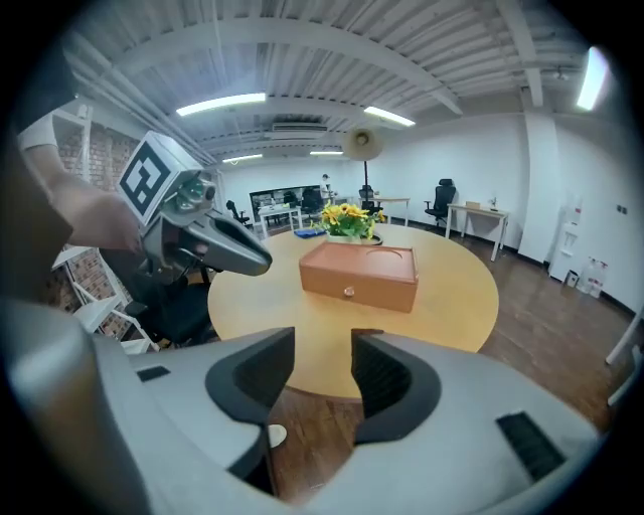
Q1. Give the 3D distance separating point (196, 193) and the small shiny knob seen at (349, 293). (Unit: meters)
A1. 0.285 meters

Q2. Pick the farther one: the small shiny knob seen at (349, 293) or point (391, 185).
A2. point (391, 185)

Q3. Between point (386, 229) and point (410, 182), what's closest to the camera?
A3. point (386, 229)

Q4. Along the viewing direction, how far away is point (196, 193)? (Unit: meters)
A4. 0.135 meters

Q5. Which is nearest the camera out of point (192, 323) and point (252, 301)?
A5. point (252, 301)

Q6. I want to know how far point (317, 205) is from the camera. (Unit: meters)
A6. 4.798 meters

